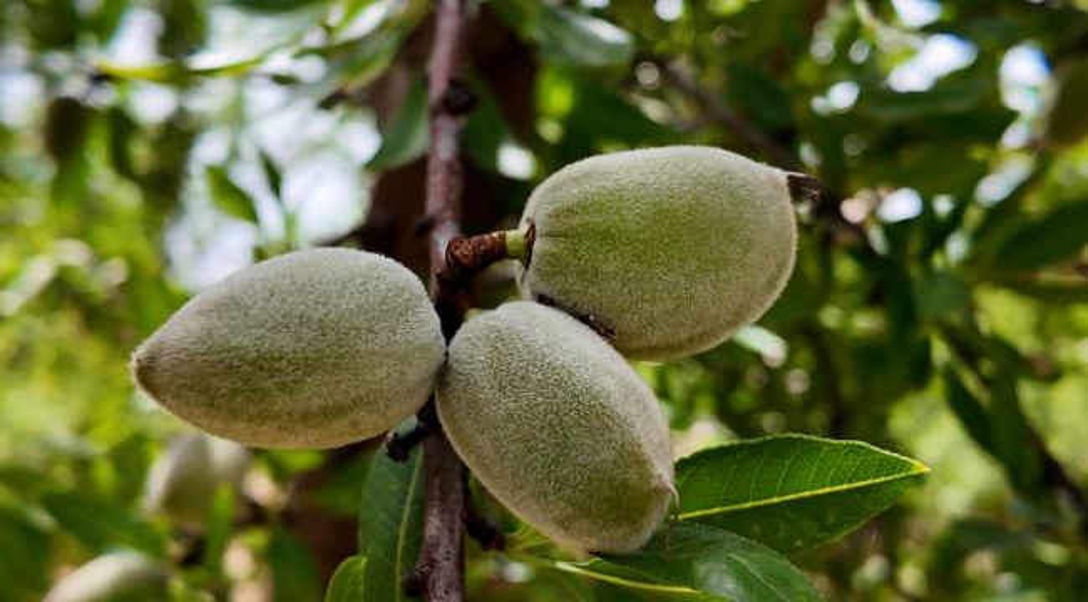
distance camera to the sunlit leaf at (790,489): 8.3 inches
depth at the almond cluster: 7.8 inches
camera range to the spot at (628,405): 7.6 inches
camera range to the spot at (693,482): 8.7 inches
distance the sunlit leaf at (790,489) to the almond cluster at (514,353): 1.7 inches
